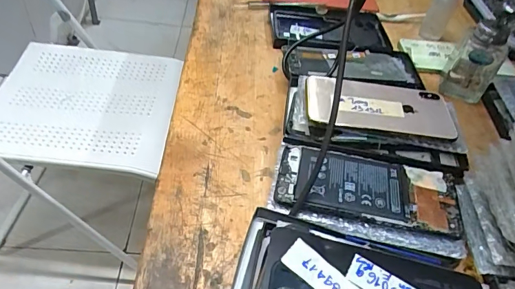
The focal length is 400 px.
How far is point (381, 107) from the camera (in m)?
0.42
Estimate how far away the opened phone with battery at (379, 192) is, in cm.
36.3
